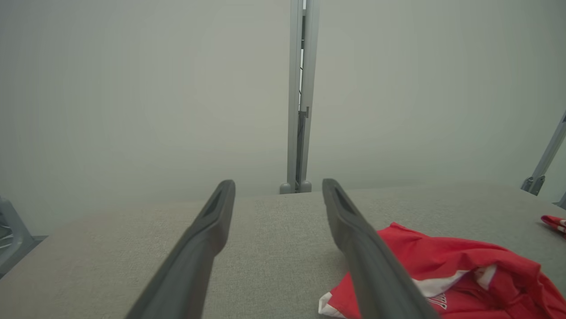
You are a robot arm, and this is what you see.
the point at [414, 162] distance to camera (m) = 0.803
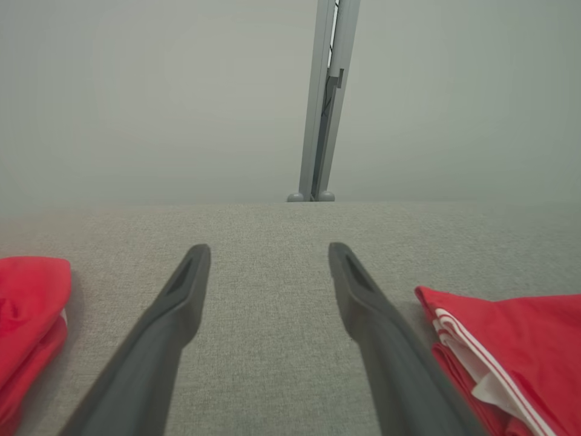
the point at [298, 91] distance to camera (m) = 0.595
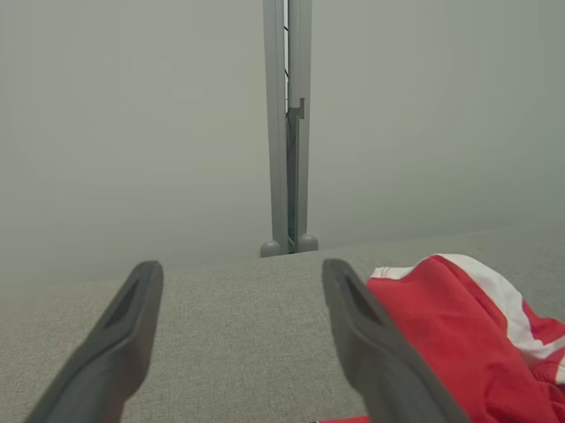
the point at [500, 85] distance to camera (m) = 0.750
